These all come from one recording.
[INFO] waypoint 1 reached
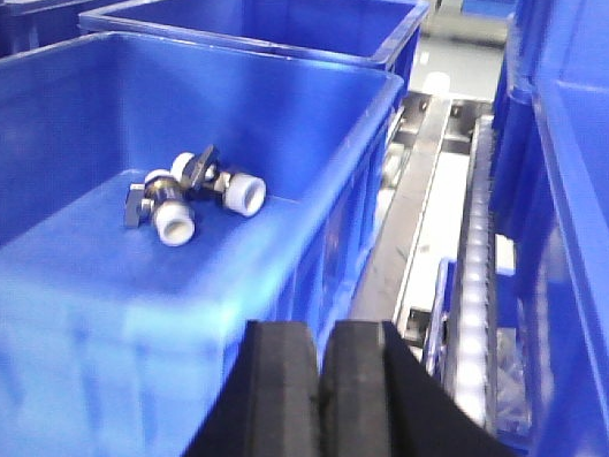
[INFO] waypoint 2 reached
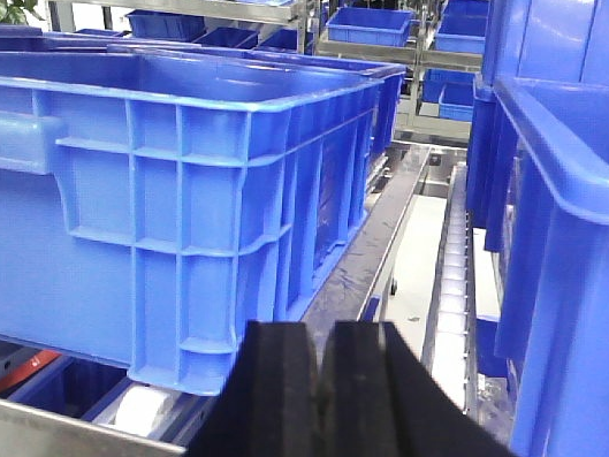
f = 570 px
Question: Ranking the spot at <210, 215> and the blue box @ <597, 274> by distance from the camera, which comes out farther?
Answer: The spot at <210, 215>.

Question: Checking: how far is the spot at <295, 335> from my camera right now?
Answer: ~10.6 centimetres.

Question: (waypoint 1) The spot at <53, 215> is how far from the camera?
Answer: ~56.1 centimetres.

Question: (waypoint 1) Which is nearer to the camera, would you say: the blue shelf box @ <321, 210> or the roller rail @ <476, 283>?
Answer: The blue shelf box.

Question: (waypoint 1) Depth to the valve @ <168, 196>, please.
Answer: ~55.9 centimetres.

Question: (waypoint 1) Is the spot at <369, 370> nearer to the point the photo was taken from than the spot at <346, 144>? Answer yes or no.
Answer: Yes.

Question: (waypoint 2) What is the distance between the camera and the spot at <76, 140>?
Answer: ~29.1 centimetres.

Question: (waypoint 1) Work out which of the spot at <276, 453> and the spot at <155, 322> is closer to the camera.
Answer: The spot at <276, 453>.

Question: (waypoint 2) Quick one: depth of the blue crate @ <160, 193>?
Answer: ~29.4 centimetres.

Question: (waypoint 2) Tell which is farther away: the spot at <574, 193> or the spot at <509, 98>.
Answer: The spot at <509, 98>.

